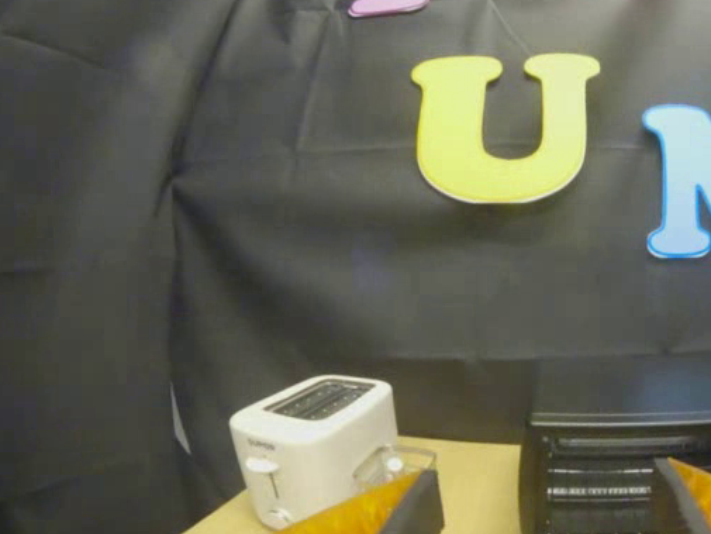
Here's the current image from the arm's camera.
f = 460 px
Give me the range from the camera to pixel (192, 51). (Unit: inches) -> About 34.3 inches.
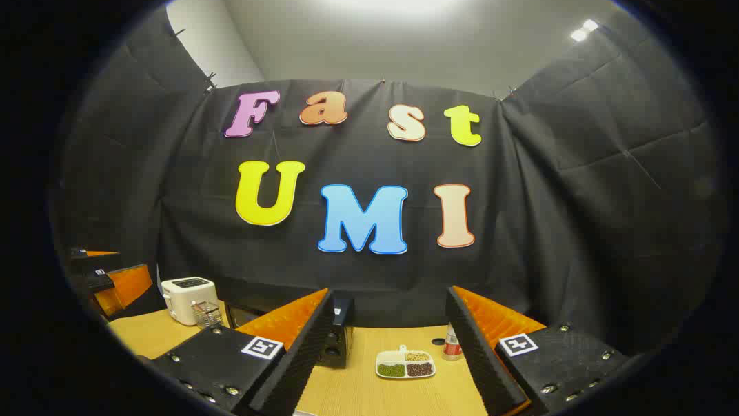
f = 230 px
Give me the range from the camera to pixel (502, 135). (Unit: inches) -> About 37.1 inches.
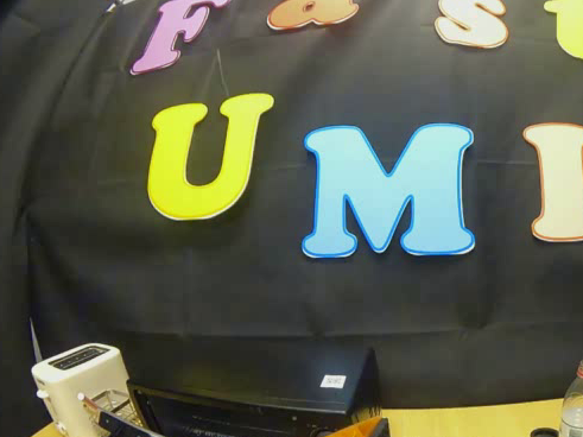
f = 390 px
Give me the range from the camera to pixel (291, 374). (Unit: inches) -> About 17.6 inches.
